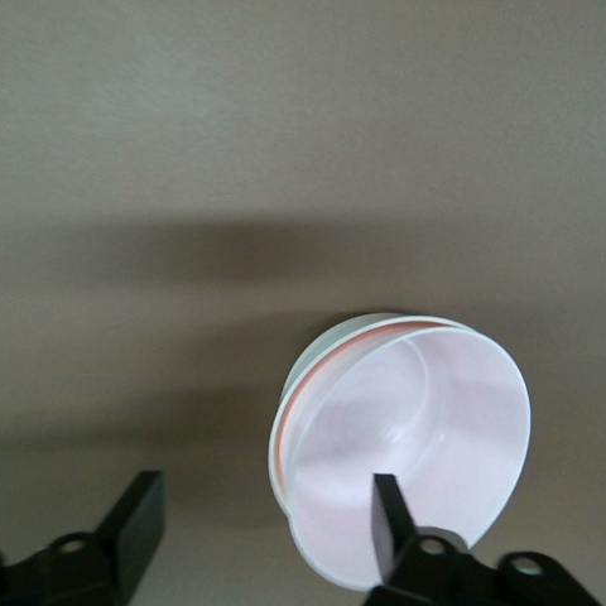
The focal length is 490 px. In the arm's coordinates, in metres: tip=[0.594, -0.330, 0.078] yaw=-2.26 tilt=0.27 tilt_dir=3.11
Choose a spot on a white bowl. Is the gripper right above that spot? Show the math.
White bowl: at (335, 338)
Where the gripper would land: (247, 382)
Error right in the picture ≈ 0.039 m
Error up in the picture ≈ 0.028 m
Picture right, in the arm's axes = (cos(yaw), sin(yaw)) = (cos(-2.26), sin(-2.26)) = (-0.636, -0.772)
Picture up, in the arm's axes = (-sin(yaw), cos(yaw)) = (0.772, -0.636)
Move = error right * picture right + error up * picture up = 0.039 * (-0.636, -0.772) + 0.028 * (0.772, -0.636) = (-0.003, -0.048) m
Target = tip + move = (0.594, -0.330) + (-0.003, -0.048) = (0.591, -0.378) m
Distance to move = sqrt((-0.003)^2 + (-0.048)^2) = 0.048 m
Lined up (within 0.02 m)? 0.048 >= 0.02, so no
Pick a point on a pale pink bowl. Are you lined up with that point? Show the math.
Pale pink bowl: at (421, 431)
Where the gripper would land: (247, 382)
Error right in the picture ≈ 0.089 m
Error up in the picture ≈ -0.031 m
Picture right, in the arm's axes = (cos(yaw), sin(yaw)) = (cos(-2.26), sin(-2.26)) = (-0.636, -0.772)
Picture up, in the arm's axes = (-sin(yaw), cos(yaw)) = (0.772, -0.636)
Move = error right * picture right + error up * picture up = 0.089 * (-0.636, -0.772) + (-0.031) * (0.772, -0.636) = (-0.081, -0.049) m
Target = tip + move = (0.594, -0.330) + (-0.081, -0.049) = (0.513, -0.379) m
Distance to move = sqrt((-0.081)^2 + (-0.049)^2) = 0.095 m
Lined up (within 0.02 m)? 0.095 >= 0.02, so no
